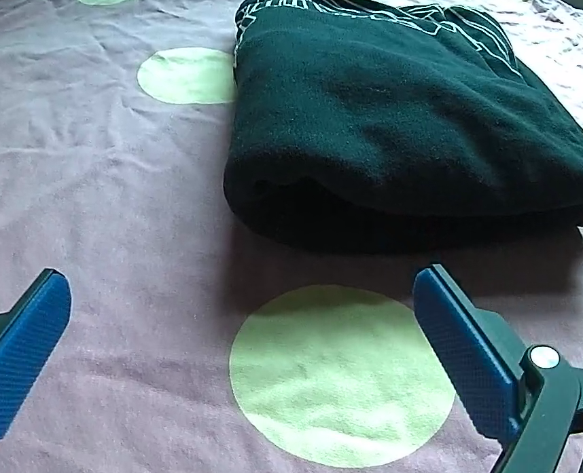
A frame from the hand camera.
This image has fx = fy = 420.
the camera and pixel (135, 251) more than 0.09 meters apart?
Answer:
yep
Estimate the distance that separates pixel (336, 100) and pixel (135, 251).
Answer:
0.137 meters
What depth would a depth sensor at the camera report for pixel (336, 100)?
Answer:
0.211 meters
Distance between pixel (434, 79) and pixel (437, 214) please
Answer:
0.079 meters
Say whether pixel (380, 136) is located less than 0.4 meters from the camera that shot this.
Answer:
yep
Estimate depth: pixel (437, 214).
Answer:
0.216 meters
